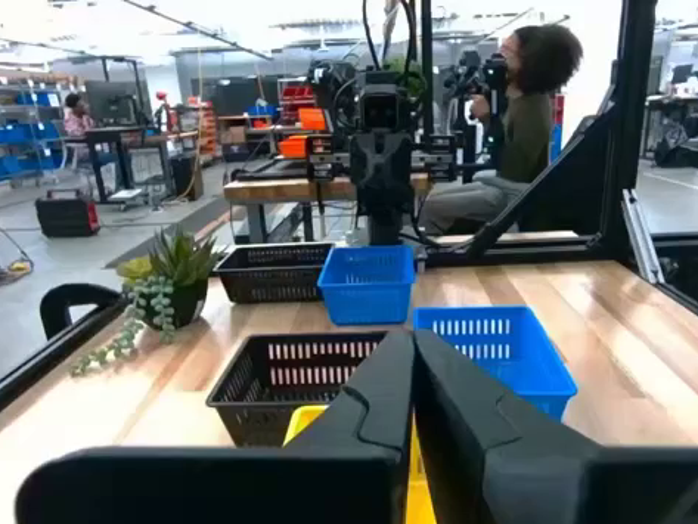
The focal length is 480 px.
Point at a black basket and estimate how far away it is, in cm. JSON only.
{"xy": [269, 273], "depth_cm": 63.8}
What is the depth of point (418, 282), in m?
0.703
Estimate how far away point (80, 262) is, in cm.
348.2
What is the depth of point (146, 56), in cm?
408.0
